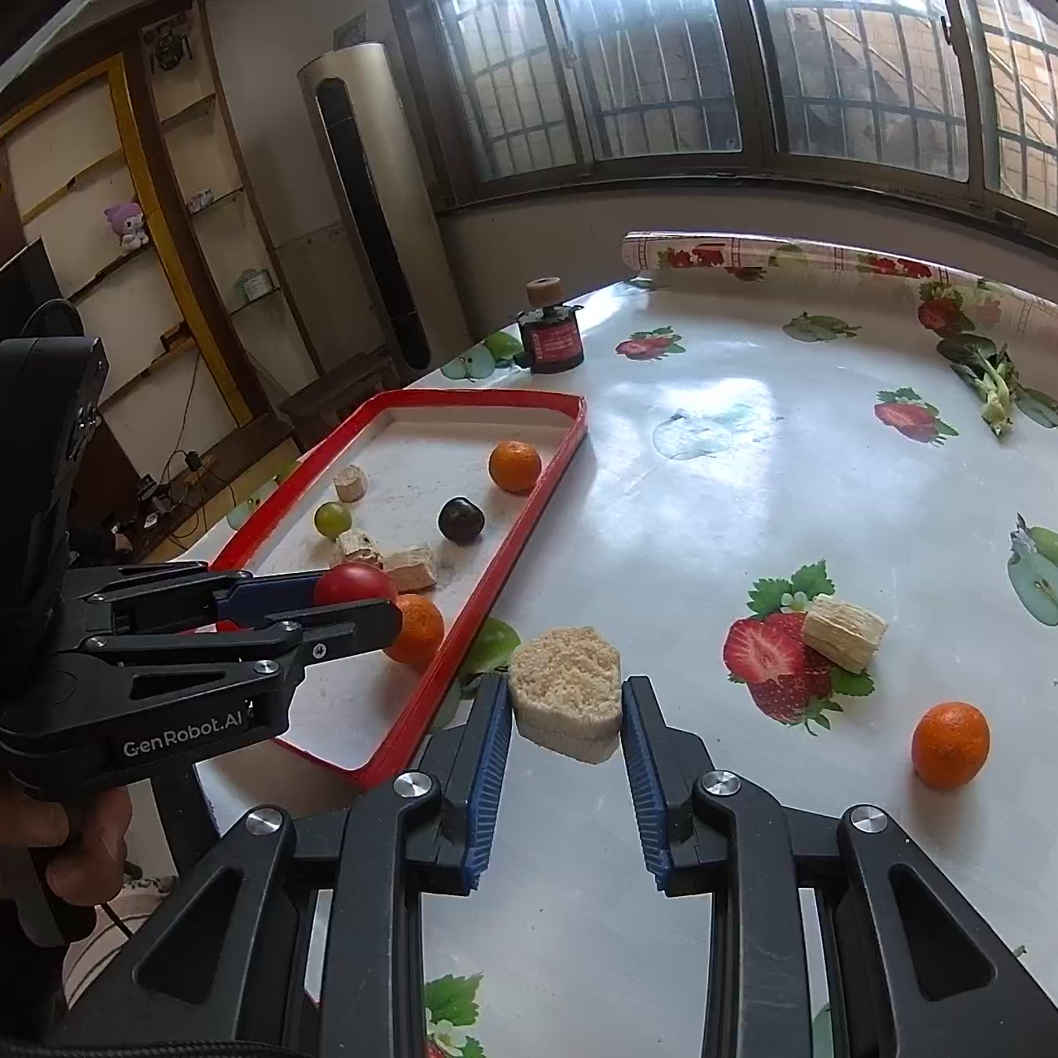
**Question:** If the image were flipped horizontally, which would be further left, the beige wood chunk at pixel (566, 701) or the tomato at pixel (354, 583)?
**Answer:** The beige wood chunk

**Question:** If the beige wood chunk at pixel (566, 701) were moved to the other side of the tomato at pixel (354, 583), which way would it travel in the picture, right or left?
**Answer:** Left

**Question:** Suppose a leash fixed at the camera lets a toy go as far as the beige wood chunk at pixel (566, 701) at most. Could the toy get to the tomato at pixel (354, 583)?
**Answer:** No

